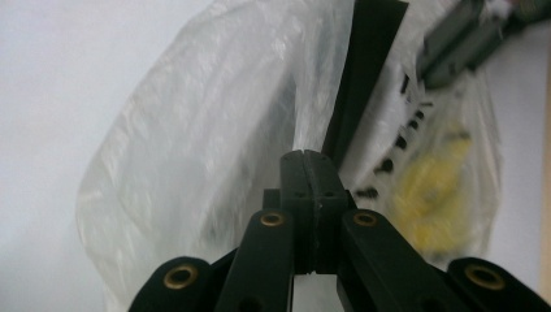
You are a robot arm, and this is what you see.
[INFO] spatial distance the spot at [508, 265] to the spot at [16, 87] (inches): 15
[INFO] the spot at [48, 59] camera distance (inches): 10
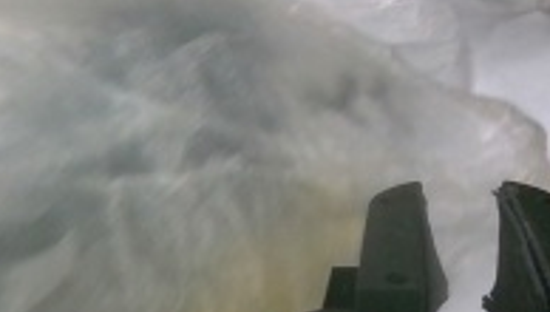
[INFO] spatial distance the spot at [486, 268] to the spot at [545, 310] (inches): 5
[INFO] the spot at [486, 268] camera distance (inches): 7
